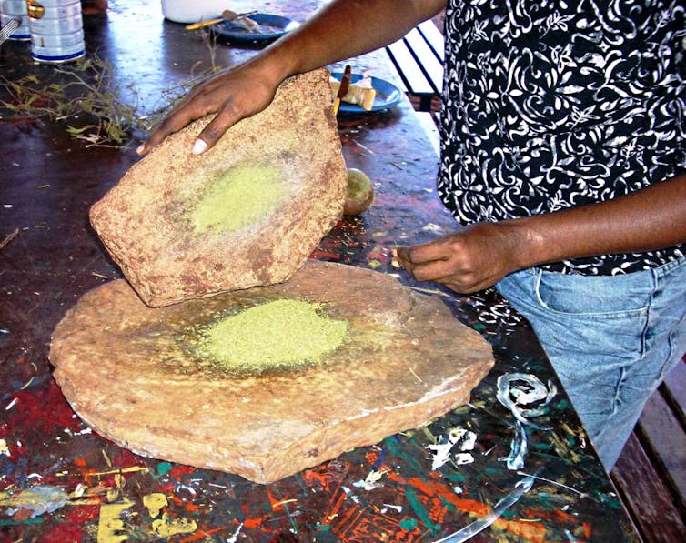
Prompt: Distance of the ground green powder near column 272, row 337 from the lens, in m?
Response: Around 1.387 meters.

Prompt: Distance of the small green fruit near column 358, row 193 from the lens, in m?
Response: Around 1.669 meters.

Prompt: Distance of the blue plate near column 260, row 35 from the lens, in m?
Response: Around 2.421 meters.

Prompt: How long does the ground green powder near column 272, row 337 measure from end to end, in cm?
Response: About 17.6 centimeters, I think.

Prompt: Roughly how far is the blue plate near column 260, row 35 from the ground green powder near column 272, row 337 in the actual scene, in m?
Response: Around 1.185 meters, point to point.

